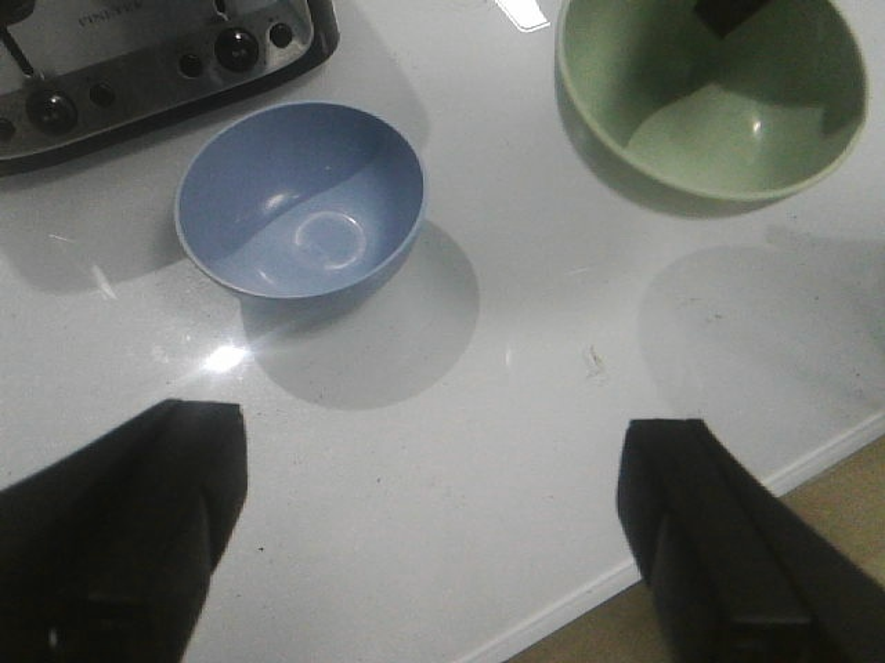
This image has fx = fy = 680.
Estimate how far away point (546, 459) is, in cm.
34.6
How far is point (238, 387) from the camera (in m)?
0.370
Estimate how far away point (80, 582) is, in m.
0.070
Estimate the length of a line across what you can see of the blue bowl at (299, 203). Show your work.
Actual span ≈ 13.2 cm
Edges: (176, 200), (423, 200)
Apparent span = 423 - 176 = 247 px
